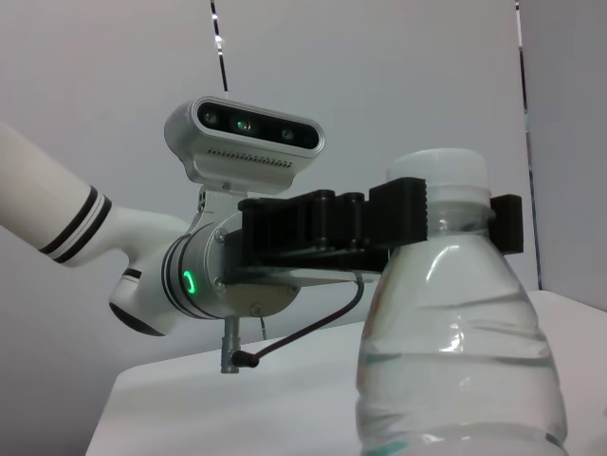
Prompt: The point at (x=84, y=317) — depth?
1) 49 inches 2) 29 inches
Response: 2) 29 inches

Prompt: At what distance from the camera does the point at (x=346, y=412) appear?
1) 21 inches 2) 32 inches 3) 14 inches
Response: 1) 21 inches

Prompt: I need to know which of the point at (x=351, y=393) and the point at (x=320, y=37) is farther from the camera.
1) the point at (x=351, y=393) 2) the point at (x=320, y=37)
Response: 2) the point at (x=320, y=37)

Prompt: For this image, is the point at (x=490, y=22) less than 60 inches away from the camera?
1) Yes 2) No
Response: 1) Yes

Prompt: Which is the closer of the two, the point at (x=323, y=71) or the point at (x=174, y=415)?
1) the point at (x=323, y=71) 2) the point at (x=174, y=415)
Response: 2) the point at (x=174, y=415)

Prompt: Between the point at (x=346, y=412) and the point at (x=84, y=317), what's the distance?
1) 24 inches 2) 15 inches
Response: 2) 15 inches

